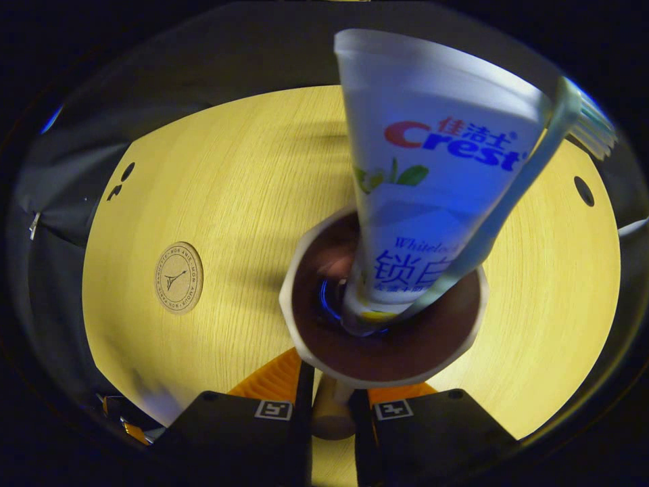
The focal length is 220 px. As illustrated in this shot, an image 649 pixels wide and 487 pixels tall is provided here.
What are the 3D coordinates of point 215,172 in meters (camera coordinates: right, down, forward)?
(-0.139, -0.104, 0.240)

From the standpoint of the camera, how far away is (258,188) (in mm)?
218

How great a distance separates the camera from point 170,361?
19.2 cm

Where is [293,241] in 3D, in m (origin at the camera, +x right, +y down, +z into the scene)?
(-0.028, -0.002, 0.196)

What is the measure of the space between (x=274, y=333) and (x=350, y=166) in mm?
195

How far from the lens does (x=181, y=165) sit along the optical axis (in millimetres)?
263

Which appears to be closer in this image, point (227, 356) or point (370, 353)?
point (370, 353)

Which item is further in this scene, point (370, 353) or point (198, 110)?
point (198, 110)

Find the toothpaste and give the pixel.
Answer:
(430,183)

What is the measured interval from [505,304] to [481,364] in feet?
0.224

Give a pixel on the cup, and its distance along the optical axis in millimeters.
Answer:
(386, 364), 76 millimeters

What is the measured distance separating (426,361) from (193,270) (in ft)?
0.774

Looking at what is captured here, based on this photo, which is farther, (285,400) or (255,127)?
(255,127)

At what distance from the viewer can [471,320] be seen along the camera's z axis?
0.064 metres

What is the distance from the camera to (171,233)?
0.232 m

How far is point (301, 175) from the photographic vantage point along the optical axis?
8.33 inches

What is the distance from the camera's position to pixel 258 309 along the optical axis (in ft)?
0.612

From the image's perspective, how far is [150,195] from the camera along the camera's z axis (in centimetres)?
26.6

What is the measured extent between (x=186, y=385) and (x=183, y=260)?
18.8 centimetres

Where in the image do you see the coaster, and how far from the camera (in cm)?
[180, 276], 21.3 cm
